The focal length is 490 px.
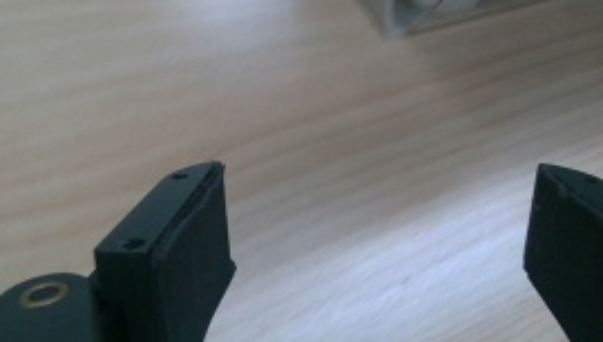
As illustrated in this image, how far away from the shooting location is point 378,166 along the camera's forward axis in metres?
0.186

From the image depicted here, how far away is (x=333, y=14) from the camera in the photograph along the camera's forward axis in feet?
0.782

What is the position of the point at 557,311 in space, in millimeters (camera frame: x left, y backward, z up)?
(-50, -89, -28)

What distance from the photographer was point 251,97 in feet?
0.676

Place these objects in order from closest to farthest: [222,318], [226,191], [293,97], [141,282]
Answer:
[141,282]
[222,318]
[226,191]
[293,97]

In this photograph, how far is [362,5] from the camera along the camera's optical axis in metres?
0.242

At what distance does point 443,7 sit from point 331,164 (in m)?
0.097

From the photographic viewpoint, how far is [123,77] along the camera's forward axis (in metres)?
0.212

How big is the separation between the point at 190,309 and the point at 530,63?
0.663ft

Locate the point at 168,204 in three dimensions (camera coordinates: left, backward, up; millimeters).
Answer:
(22, -83, -6)

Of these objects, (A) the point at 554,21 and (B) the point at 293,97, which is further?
(A) the point at 554,21

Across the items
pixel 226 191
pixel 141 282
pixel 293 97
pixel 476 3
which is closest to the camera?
pixel 141 282

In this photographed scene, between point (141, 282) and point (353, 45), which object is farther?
point (353, 45)

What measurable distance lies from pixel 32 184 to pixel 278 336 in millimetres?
104

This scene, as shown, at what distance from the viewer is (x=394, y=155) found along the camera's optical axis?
0.189 m

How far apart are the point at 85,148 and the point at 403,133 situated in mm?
122

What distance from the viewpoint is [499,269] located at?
16.1 cm

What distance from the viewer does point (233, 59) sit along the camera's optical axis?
219 millimetres

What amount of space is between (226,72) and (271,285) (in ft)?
0.326

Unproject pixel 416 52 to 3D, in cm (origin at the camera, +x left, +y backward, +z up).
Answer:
(-5.4, -22.4, 5.5)

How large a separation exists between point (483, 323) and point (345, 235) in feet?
0.179

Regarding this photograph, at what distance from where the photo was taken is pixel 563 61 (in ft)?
0.733

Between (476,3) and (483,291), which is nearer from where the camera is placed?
(483,291)
